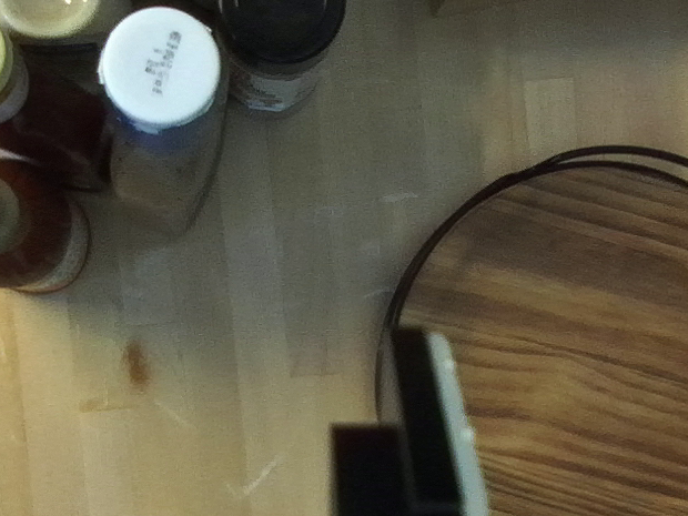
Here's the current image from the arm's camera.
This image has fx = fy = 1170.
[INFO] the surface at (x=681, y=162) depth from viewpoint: 644 mm
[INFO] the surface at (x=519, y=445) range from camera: 601 mm
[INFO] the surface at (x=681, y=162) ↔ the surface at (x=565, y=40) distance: 91 mm
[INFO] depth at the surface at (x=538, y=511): 599 mm
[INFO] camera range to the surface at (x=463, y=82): 641 mm
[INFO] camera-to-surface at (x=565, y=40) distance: 649 mm
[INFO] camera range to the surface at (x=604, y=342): 611 mm
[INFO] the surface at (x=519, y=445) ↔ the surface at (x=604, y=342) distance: 70 mm
